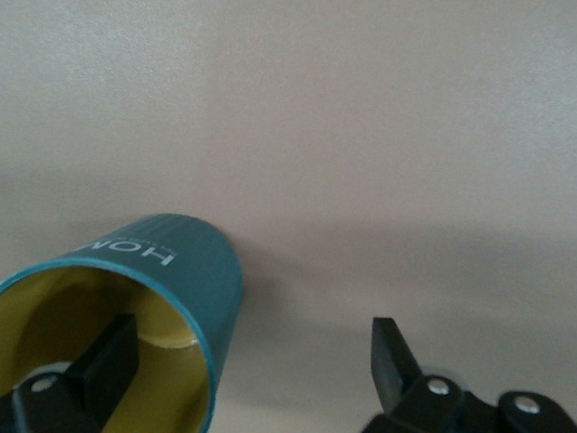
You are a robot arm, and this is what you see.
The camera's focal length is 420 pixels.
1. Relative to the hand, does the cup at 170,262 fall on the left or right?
left
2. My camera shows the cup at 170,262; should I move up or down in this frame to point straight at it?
up
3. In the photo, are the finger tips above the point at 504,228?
no
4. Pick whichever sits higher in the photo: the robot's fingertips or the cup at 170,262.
the cup at 170,262
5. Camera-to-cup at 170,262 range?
about 0.16 m
